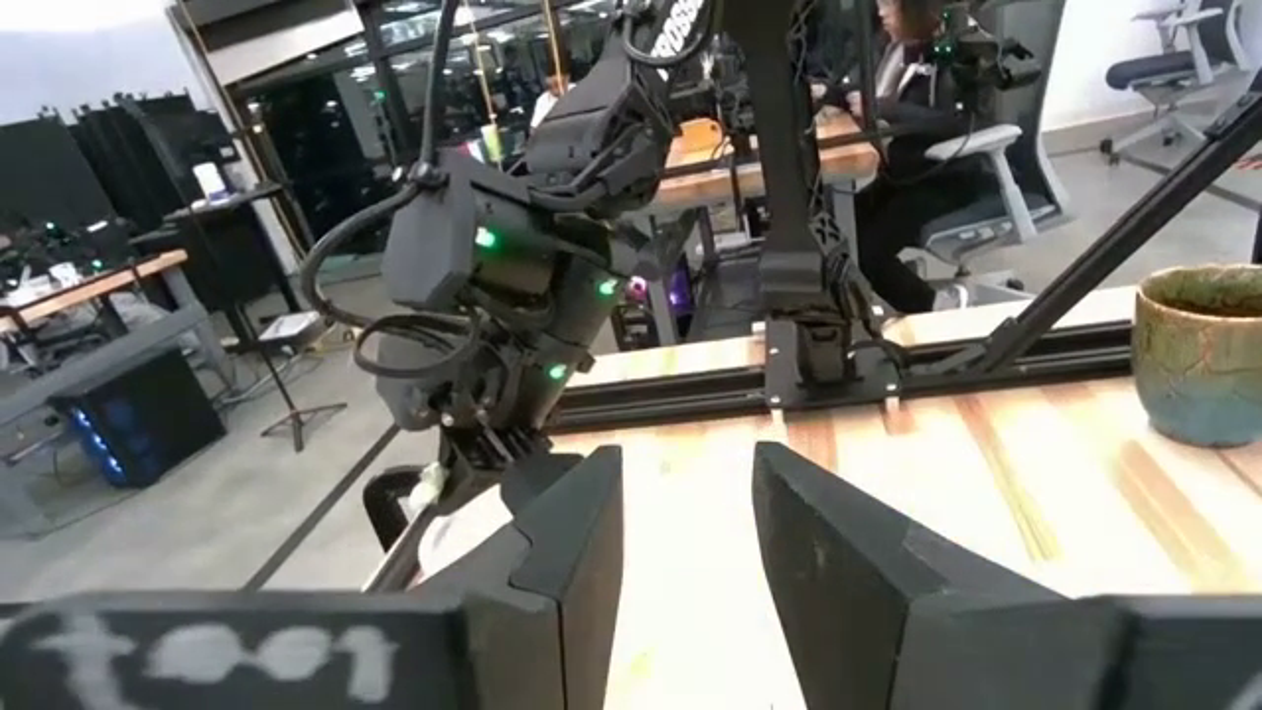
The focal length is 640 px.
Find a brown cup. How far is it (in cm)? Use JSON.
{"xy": [1203, 355], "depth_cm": 42.5}
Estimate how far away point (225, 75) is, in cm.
466.5
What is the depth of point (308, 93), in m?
4.72
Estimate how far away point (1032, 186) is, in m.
1.96
